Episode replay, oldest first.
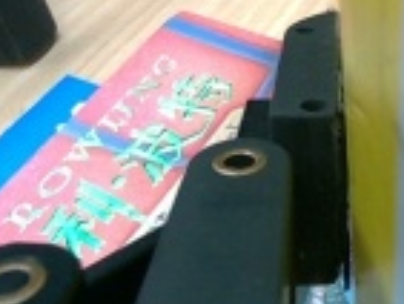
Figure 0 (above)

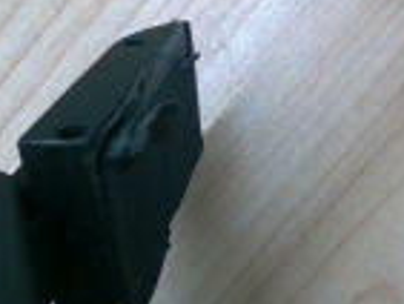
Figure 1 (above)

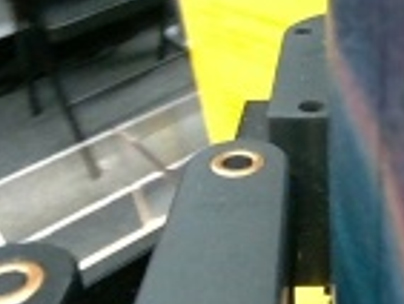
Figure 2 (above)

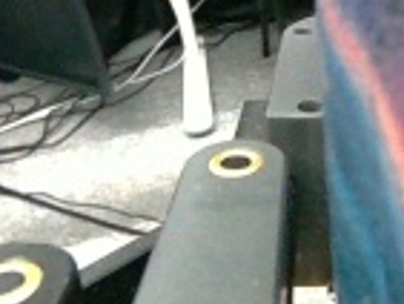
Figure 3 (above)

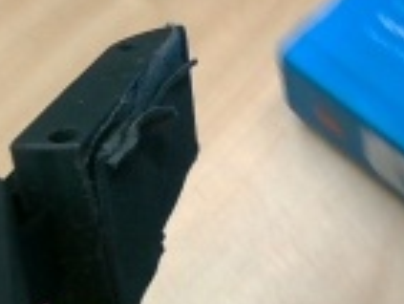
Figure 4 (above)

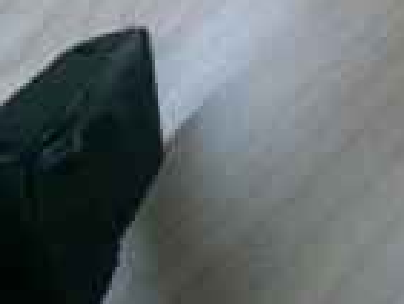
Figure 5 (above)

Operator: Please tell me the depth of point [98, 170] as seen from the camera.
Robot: 7.7 cm
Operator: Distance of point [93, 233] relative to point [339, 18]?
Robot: 5.8 cm
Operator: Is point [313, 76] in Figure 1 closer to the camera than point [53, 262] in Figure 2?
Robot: No
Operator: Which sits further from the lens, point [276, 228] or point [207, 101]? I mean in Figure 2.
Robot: Point [207, 101]
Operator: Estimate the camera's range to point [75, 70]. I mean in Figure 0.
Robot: 37.0 cm
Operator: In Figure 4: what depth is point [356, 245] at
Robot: 17.5 cm
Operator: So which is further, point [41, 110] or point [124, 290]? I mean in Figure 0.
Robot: Point [41, 110]
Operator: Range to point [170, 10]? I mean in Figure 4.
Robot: 24.8 cm
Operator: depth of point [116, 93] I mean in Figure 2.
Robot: 198.4 cm
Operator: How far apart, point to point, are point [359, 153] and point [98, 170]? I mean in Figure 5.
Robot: 4.3 cm
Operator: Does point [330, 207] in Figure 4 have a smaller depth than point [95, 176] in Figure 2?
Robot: Yes
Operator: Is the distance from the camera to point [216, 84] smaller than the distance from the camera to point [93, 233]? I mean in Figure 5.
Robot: No
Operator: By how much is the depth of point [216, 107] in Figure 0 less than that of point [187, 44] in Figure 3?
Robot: 156.7 cm
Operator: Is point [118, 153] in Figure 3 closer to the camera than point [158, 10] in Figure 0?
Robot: No
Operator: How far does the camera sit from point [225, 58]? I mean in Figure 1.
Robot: 11.3 cm
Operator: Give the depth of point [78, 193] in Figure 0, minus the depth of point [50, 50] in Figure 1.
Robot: 10.5 cm
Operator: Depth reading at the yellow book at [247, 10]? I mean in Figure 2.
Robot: 27.6 cm
